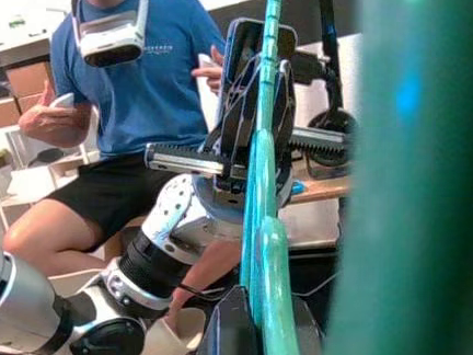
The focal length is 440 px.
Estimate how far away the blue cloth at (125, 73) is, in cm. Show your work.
Real span ≈ 36.6 cm
Edge pixels: (55, 84), (197, 62)
Apparent span = √((197 − 55)² + (84 − 62)²) = 144 px
Distance from the camera = focal length × real span / apparent span = 440 × 36.6 / 144 = 111.8 cm
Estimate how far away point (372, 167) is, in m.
0.068
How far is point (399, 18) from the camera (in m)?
0.066
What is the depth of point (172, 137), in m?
1.096
